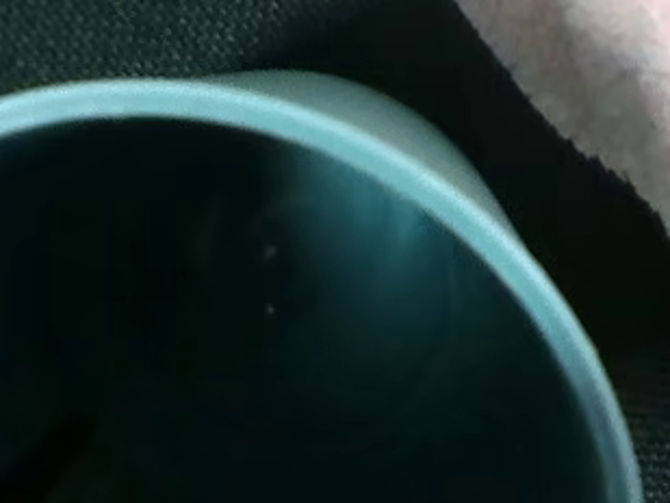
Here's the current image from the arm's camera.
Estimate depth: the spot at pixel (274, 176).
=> 18.7 centimeters
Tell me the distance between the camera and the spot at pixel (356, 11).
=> 18.5 centimeters
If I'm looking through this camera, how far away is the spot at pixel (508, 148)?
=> 18.7 centimeters
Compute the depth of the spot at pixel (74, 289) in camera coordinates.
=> 17.9 centimeters
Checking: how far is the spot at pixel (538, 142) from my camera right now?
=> 18.6 centimeters
